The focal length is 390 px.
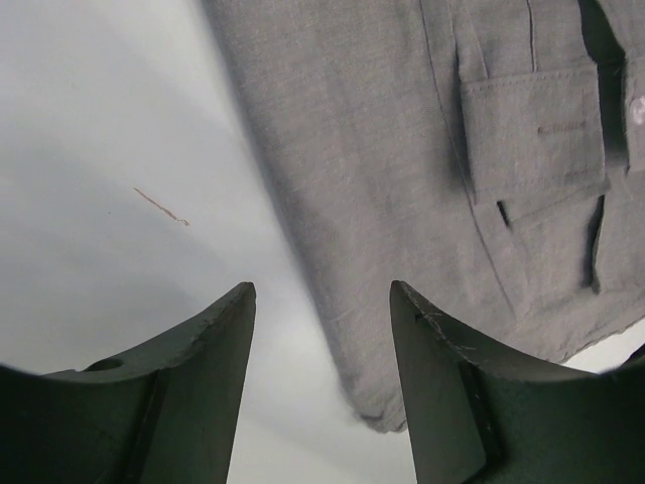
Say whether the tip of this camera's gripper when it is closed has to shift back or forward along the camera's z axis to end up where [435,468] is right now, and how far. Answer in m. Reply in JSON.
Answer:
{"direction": "back", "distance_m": 0.060}

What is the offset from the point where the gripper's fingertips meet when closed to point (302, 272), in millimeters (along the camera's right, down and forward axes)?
(-8, -3, 33)

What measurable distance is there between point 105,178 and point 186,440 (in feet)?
0.360

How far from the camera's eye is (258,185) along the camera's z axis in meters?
0.163

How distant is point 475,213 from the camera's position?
0.192 metres

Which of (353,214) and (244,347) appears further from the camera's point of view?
(353,214)

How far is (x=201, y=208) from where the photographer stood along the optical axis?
15.9cm

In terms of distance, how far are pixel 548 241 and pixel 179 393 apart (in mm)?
213

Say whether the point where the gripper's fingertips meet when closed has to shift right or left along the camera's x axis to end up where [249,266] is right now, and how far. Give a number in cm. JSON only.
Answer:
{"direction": "left", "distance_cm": 3.2}

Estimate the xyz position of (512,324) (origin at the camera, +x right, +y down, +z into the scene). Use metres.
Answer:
(0.113, 0.050, 0.232)

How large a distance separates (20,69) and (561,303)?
0.291m

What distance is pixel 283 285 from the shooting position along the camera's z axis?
0.182 m

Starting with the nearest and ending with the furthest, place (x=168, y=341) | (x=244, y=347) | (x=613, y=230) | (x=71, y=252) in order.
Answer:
(x=168, y=341)
(x=244, y=347)
(x=71, y=252)
(x=613, y=230)

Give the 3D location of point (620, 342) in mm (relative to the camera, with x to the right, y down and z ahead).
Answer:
(215, 75, 279)

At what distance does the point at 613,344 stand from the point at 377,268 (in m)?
0.213

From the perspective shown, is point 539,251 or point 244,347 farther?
point 539,251

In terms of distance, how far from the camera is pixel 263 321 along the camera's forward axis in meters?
0.185

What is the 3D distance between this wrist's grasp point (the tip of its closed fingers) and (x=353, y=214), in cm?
4.2

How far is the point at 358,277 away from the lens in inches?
7.42

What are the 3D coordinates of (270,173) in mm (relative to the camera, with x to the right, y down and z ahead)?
(-22, -27, 162)

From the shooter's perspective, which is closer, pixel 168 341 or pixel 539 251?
pixel 168 341

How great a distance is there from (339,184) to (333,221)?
0.056 feet

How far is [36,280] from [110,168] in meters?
0.056

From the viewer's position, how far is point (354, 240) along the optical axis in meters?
0.181

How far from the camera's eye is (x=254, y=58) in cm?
14.4

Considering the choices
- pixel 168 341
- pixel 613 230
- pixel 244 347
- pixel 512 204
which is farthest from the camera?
pixel 613 230

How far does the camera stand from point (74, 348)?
0.169 metres
